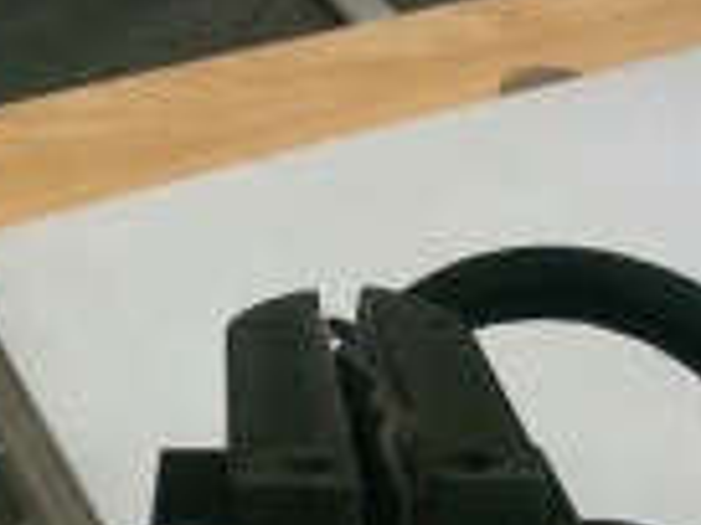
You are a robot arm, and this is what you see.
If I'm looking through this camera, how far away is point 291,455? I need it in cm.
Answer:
8.2 centimeters
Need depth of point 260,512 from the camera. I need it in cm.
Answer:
7.8 centimeters
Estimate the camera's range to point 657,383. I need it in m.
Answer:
0.353 meters
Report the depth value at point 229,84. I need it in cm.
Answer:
48.9 centimeters
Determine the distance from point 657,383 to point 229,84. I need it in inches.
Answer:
9.1 inches
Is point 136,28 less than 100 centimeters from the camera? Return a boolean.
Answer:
false
